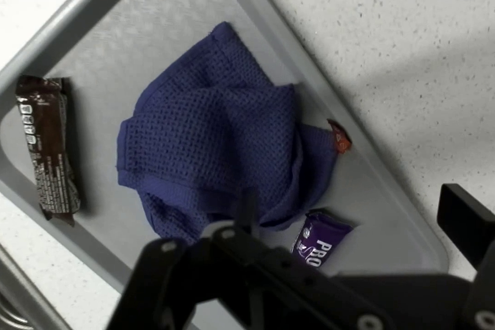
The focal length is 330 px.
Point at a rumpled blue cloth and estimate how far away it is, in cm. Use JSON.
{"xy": [210, 138], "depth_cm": 25.5}
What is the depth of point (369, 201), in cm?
32.1
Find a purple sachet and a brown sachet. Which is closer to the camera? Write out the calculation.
Purple sachet: at (321, 236), depth ≈ 31.7 cm
Brown sachet: at (45, 146), depth ≈ 28.3 cm
Depths: 28.3 < 31.7
Closer to the camera: brown sachet
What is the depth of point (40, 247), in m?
0.362
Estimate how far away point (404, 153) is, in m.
0.304
